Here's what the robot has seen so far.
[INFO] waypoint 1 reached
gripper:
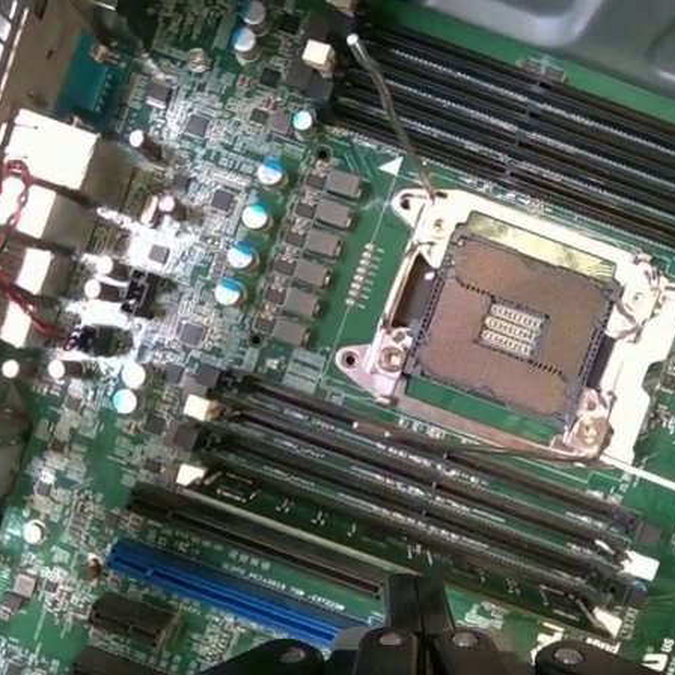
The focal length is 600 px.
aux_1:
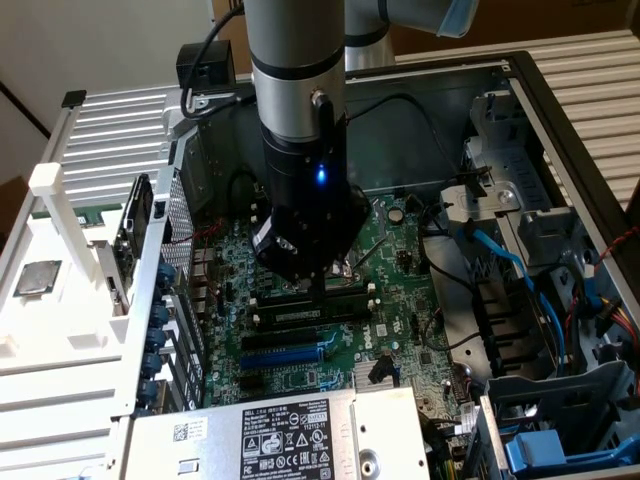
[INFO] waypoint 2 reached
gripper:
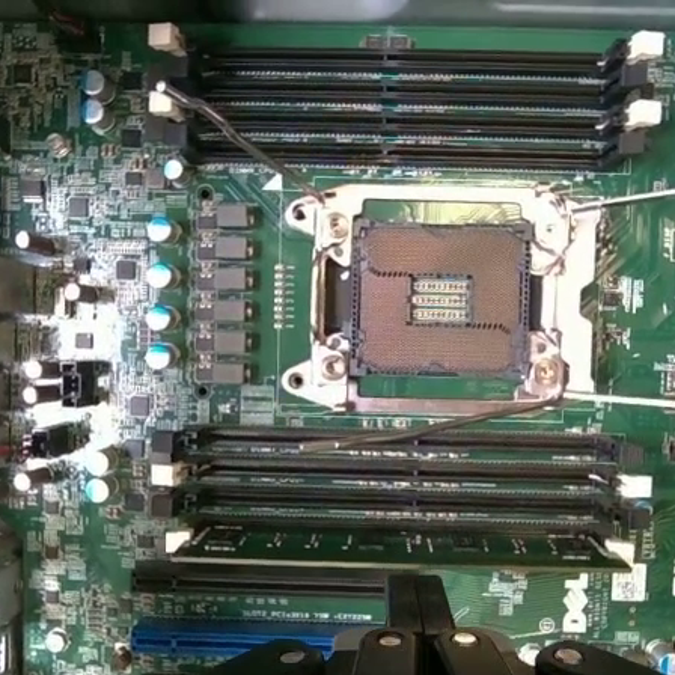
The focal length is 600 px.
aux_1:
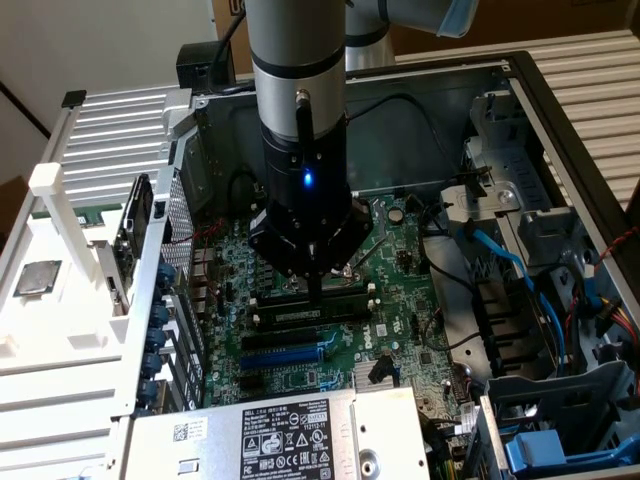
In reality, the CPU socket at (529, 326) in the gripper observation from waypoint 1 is 0.086m wide.
